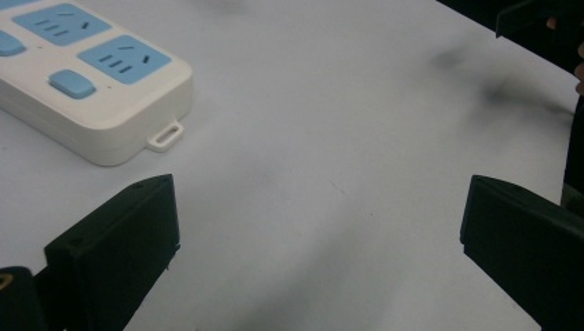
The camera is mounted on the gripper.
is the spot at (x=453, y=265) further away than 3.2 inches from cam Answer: Yes.
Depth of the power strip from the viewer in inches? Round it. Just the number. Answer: 6
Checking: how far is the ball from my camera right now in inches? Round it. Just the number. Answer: No ball visible.
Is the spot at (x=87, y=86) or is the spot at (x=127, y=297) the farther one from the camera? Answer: spot at (x=87, y=86)
